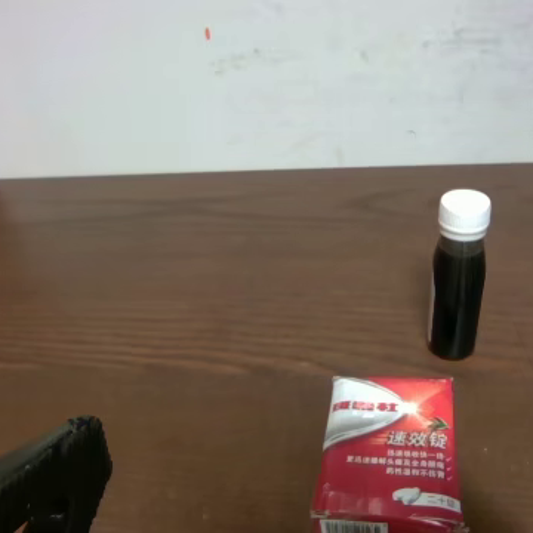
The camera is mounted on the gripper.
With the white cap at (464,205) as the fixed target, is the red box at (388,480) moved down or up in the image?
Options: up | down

up

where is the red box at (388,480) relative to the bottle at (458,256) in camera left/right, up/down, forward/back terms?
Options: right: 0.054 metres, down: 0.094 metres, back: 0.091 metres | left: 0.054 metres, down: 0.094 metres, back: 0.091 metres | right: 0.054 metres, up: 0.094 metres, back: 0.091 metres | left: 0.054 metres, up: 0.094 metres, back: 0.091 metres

left: 0.054 metres, down: 0.094 metres, back: 0.091 metres

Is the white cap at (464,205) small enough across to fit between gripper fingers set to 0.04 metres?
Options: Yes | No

Yes

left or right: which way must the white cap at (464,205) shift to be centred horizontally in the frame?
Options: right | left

left

